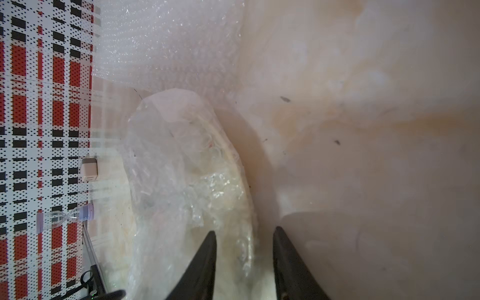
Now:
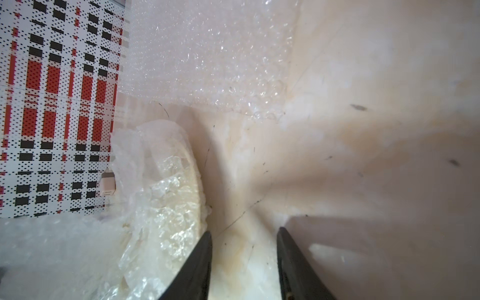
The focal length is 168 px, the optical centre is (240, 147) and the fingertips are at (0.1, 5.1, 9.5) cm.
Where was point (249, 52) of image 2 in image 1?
[208, 45]
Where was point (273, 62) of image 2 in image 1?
[226, 55]
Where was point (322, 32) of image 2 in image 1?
[263, 32]
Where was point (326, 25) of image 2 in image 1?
[266, 27]
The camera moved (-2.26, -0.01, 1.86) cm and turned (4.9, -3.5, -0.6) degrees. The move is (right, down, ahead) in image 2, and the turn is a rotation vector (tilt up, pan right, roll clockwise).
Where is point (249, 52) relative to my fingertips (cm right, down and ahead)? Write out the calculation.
Match in image 1: (208, 45)
Lens distortion: small
Without the rotation = (208, 45) rotated by (-4.9, 3.5, 0.6) degrees = (221, 64)
Disparity in x = 221 - 249 = -28 px
Pixels from centre = 221 - 240 = -19 px
Depth = (focal length * move right - pixels from centre * move ahead) / disparity = (168 * (-2.26) - (-19) * 1.86) / (-28) = (-379.68 - (-35.34)) / (-28) = -344.34 / (-28) = 12.3 cm
Right of the camera: about 0.7 cm
Down from the camera: about -6.5 cm
Offset = (right, down, depth) - fingertips = (0.7, -6.5, 12.3) - (0.1, 5.1, 9.5) = (0.6, -11.6, 2.8) cm
Between the fingers? no
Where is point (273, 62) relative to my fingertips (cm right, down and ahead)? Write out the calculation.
Match in image 1: (226, 55)
Lens distortion: small
Without the rotation = (226, 55) rotated by (-4.9, 3.5, 0.6) degrees = (238, 73)
Disparity in x = 238 - 273 = -35 px
Pixels from centre = 238 - 240 = -2 px
Depth = (focal length * move right - pixels from centre * move ahead) / disparity = (168 * (-2.26) - (-2) * 1.86) / (-35) = (-379.68 - (-3.72)) / (-35) = -375.96 / (-35) = 10.7 cm
Right of the camera: about 2.1 cm
Down from the camera: about -5.1 cm
Offset = (right, down, depth) - fingertips = (2.1, -5.1, 10.7) - (0.1, 5.1, 9.5) = (2.0, -10.2, 1.2) cm
Between the fingers? no
